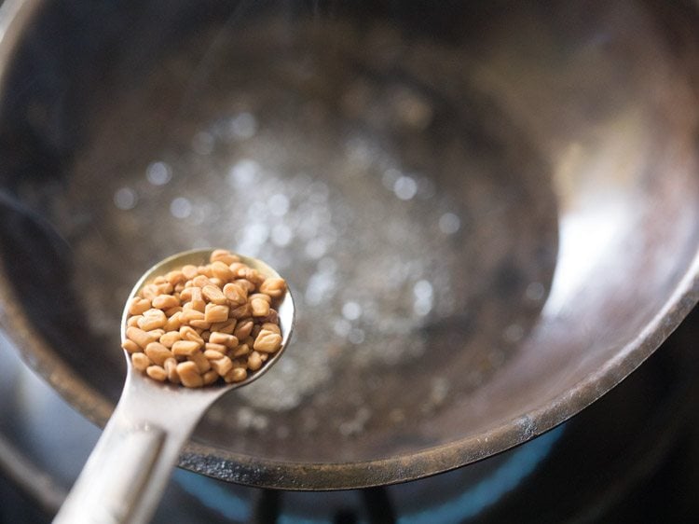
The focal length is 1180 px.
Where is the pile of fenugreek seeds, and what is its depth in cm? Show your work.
Pixel: (205, 322)
Endpoints: (123, 346), (283, 296)
Size in pixels = sqrt((283 - 123)**2 + (346 - 296)**2) = 168 px
True size ~ 2.9 cm
Distance = focal length * true size / size in pixels = 1180 * 2.9 / 168 = 20.4 cm
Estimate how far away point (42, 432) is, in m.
0.241
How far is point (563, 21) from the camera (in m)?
0.267
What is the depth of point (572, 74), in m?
0.270
